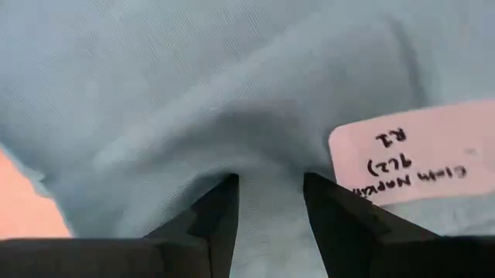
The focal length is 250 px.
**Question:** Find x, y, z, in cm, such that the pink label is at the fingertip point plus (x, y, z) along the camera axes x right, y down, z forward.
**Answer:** (5.7, -1.4, -0.9)

